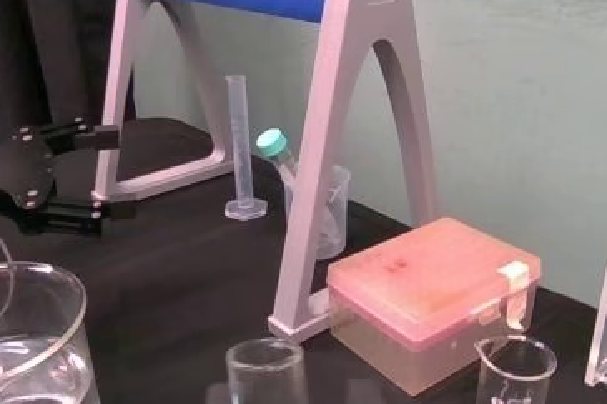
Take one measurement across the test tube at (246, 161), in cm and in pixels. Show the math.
True size ≈ 13.4 cm
Edge pixels: (246, 78), (246, 220)
Size in the image = 220 - 78 = 142 px
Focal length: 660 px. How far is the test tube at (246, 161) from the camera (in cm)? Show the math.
Depth = focal length · true size / size in the image = 660 · 13.4 / 142 = 62.3 cm
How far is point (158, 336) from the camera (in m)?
0.46
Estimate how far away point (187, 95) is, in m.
1.43
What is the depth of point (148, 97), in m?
1.55
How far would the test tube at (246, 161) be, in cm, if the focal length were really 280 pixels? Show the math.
Depth = focal length · true size / size in the image = 280 · 13.4 / 142 = 26.4 cm
